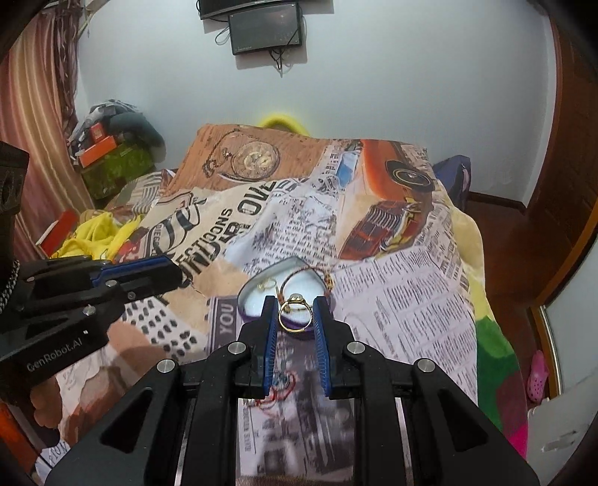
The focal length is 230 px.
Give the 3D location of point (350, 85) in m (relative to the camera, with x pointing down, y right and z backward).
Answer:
(-0.912, 0.331, -1.044)

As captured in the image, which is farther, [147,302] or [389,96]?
[389,96]

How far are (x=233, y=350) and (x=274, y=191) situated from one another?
33.9 cm

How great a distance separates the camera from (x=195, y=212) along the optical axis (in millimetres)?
392

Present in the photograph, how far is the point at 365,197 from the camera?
0.499m

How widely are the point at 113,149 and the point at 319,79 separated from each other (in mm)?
1360

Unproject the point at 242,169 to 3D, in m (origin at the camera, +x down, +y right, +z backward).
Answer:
(-0.200, -0.129, -0.565)

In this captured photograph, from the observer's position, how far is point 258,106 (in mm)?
1212

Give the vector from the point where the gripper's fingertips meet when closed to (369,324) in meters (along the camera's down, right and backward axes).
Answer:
(0.048, 0.084, -0.104)

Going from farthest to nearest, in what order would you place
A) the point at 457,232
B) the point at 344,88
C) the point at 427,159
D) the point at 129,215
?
the point at 344,88 > the point at 129,215 > the point at 427,159 > the point at 457,232

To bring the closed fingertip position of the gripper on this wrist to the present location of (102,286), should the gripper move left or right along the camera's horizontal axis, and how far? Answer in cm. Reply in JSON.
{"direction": "left", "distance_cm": 9.8}

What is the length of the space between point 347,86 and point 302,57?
0.302m

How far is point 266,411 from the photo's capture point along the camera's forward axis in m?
0.168

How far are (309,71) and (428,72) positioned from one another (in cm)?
70.6

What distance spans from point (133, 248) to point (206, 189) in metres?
0.235

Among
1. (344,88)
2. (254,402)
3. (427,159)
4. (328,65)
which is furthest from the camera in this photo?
(344,88)

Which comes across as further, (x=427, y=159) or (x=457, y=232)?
(x=427, y=159)

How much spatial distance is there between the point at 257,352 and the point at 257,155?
0.586m

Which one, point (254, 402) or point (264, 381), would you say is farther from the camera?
point (254, 402)

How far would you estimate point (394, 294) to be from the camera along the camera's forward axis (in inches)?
10.00

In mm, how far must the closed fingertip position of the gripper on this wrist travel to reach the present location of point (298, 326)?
100

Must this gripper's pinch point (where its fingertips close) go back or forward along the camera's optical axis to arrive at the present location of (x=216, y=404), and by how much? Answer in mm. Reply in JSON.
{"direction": "back", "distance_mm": 78}

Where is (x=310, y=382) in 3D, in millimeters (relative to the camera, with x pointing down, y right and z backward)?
(125, 18, -188)

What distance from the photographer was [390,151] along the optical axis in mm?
619

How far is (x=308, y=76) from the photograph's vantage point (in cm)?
104.6

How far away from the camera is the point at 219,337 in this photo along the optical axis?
234 mm

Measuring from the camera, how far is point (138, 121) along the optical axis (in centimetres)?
115.5
